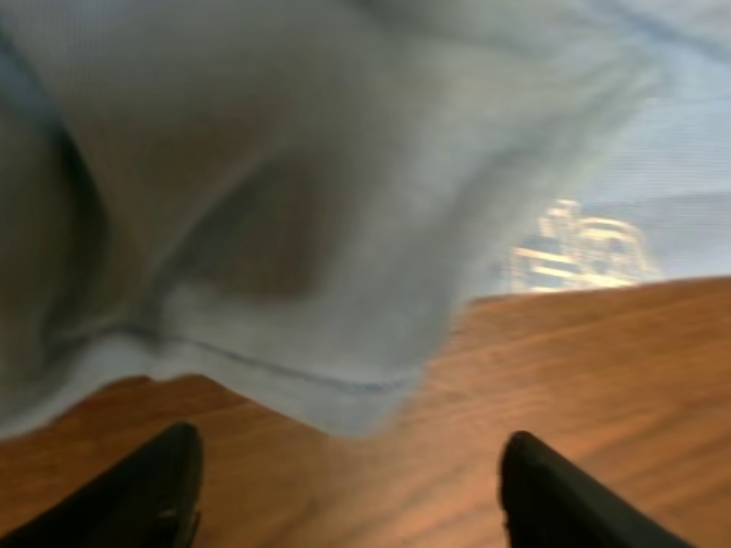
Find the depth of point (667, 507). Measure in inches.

7 inches

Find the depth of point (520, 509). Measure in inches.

3 inches

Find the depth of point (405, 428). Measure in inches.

6 inches

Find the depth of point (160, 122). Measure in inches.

4 inches

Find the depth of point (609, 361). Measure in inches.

6 inches

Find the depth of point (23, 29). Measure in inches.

4 inches

